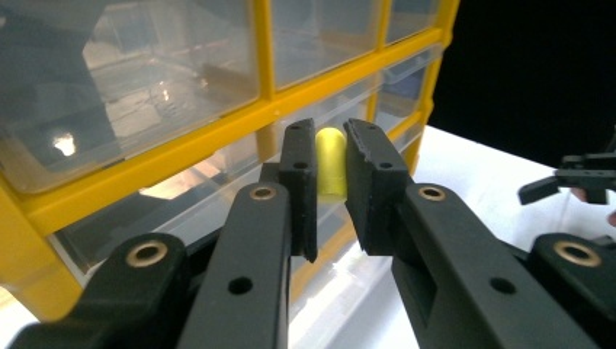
Question: Please report the distance between the lens and the surface at (612, 202). Answer in centimeters. No need to be exact. Leave out the unit.
Answer: 44

Question: Estimate the camera's range to the surface at (22, 90). Answer in centimeters. No need to be exact. Leave out the unit.
Answer: 10

Question: Is a small yellow capsule visible?
Answer: Yes.

